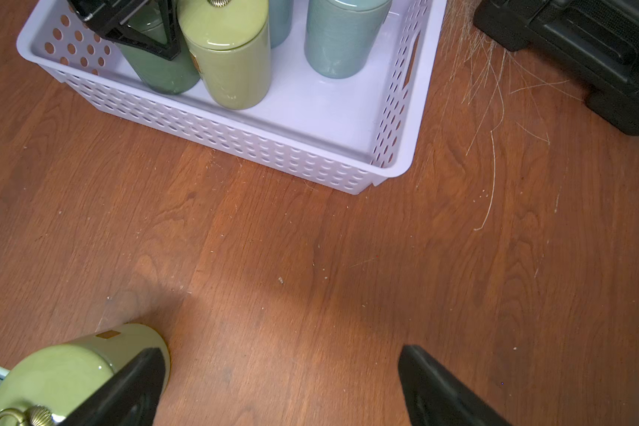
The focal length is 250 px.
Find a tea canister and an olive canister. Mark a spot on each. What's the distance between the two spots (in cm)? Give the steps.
Tea canister: at (60, 375), depth ~ 15.2 cm
Olive canister: at (226, 31), depth ~ 20.4 cm
Difference across the image ~ 24.8 cm
Depth difference = 20.4 - 15.2 = 5.2 cm
Total distance = sqrt(difference across the image**2 + depth difference**2) = sqrt(24.8**2 + 5.2**2) = 25.3 cm
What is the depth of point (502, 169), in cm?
28.0
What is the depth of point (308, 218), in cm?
26.6
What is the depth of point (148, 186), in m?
0.27
